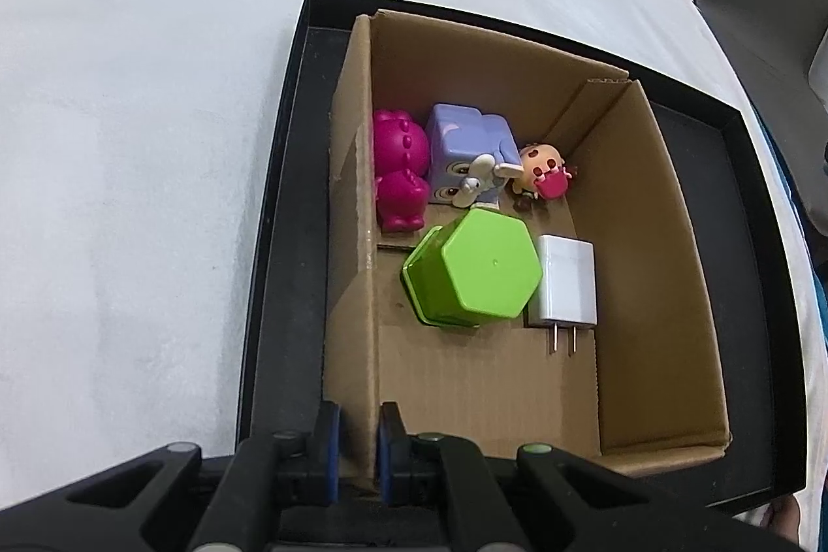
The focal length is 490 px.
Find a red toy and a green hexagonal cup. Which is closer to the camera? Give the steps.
Red toy: at (399, 146), depth ≈ 23.1 cm
Green hexagonal cup: at (472, 270), depth ≈ 20.2 cm
Depths: 20.2 < 23.1
Closer to the camera: green hexagonal cup
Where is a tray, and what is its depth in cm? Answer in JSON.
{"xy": [708, 140], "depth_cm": 35.4}
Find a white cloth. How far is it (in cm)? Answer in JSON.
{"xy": [63, 81], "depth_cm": 27.3}
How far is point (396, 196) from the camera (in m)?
0.231
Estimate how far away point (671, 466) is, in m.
0.151
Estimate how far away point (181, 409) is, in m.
0.219
